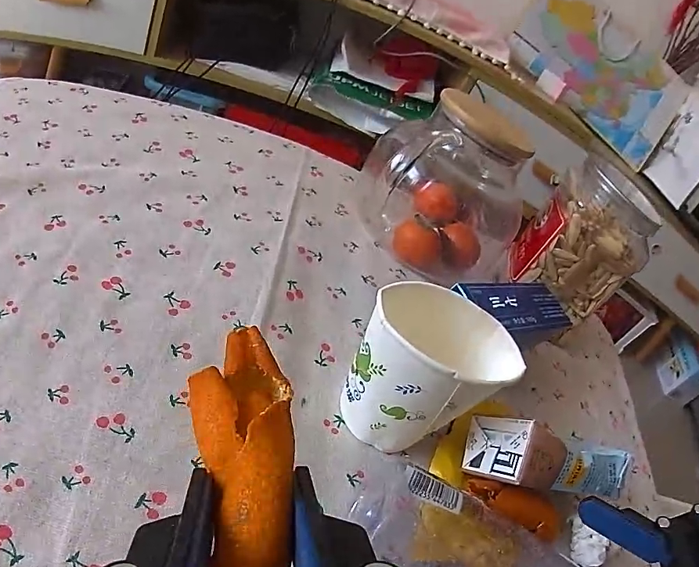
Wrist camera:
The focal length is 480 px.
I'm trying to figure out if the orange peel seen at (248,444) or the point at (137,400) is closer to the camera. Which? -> the orange peel seen at (248,444)
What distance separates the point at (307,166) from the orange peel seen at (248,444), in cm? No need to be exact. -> around 34 centimeters
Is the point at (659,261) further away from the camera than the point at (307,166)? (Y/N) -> Y
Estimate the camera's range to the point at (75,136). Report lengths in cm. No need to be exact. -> around 33 centimeters
